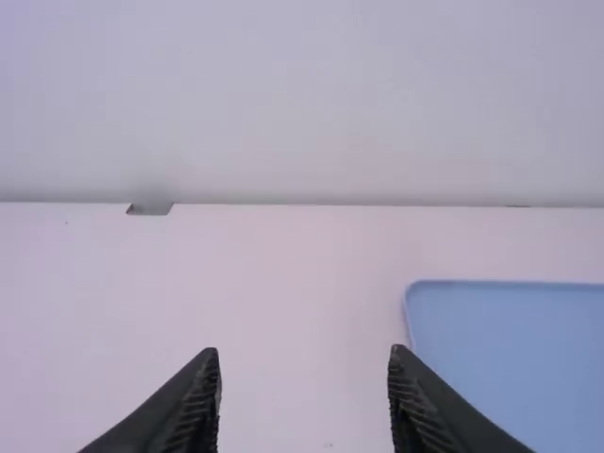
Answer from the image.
Looking at this photo, would you say point (423, 422) is nearer to the camera than point (28, 74)? Return a boolean.
true
How far are point (40, 429) and point (423, 422) from each other?
approx. 364 mm
Range to point (86, 160)?
approx. 559 mm
From the camera's point of view, is point (419, 209) or point (40, 429) farther away?
point (419, 209)
What is the distance between point (213, 101) and point (86, 160), measured point to point?
approx. 227 mm
Estimate depth: point (213, 101).
approx. 502 mm
I want to know how far point (23, 121) is from the camera.
approx. 523 mm
